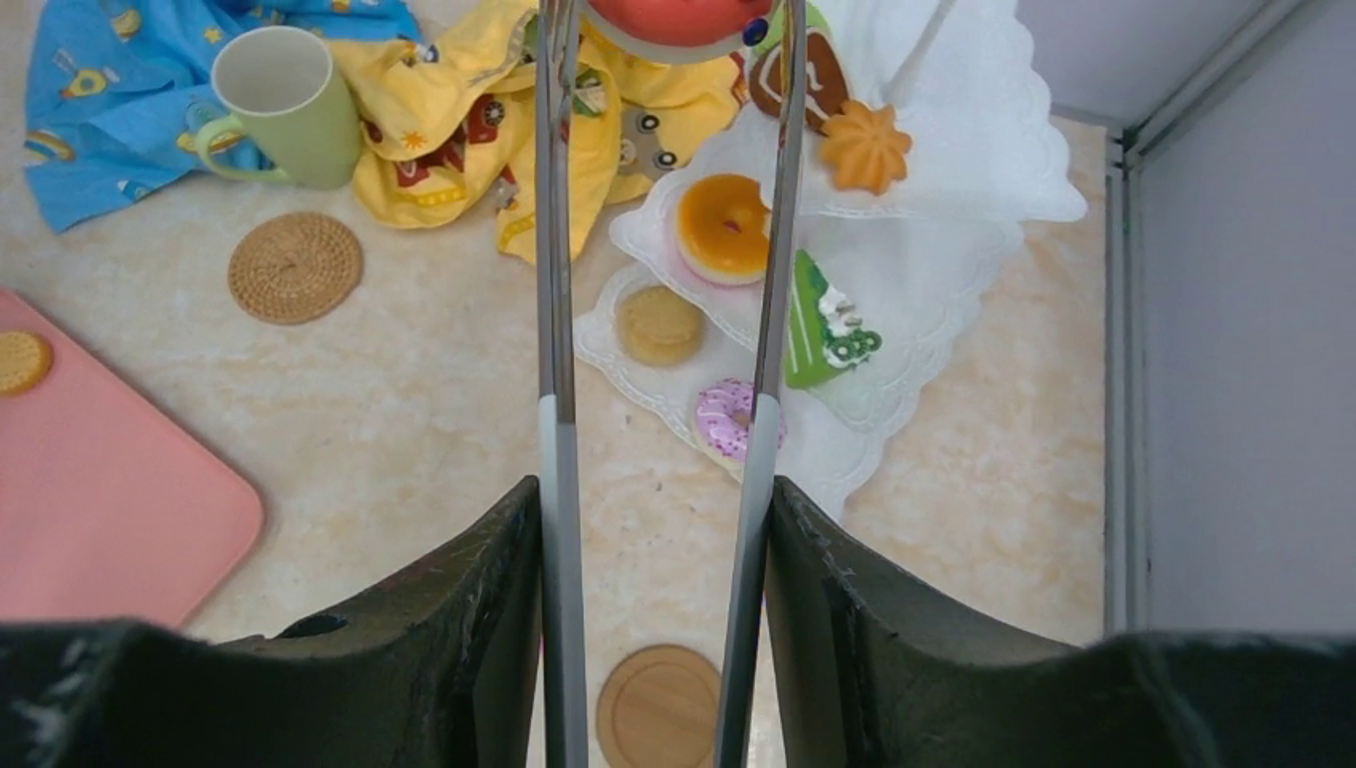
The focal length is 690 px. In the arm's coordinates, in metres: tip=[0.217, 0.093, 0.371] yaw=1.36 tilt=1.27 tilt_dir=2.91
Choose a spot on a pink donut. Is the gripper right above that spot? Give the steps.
Pink donut: pixel (721, 415)
Going straight down, the gripper lands at: (627, 619)
Gap right in the image ≈ 0.061 m
Gap up in the image ≈ 0.133 m
Image right, in the arm's axes = (cos(yaw), sin(yaw)) = (cos(1.36), sin(1.36)) = (0.209, 0.978)
Image up, in the arm's axes = (-sin(yaw), cos(yaw)) = (-0.978, 0.209)
Move = gap right × image right + gap up × image up = 0.061 × (0.209, 0.978) + 0.133 × (-0.978, 0.209) = (-0.117, 0.087) m
New position = tip + move = (0.217, 0.093) + (-0.117, 0.087) = (0.100, 0.180) m
Distance to move = √((-0.117)² + 0.087²) = 0.146 m
Lined up (within 0.02 m)? 0.146 ≥ 0.02, so no
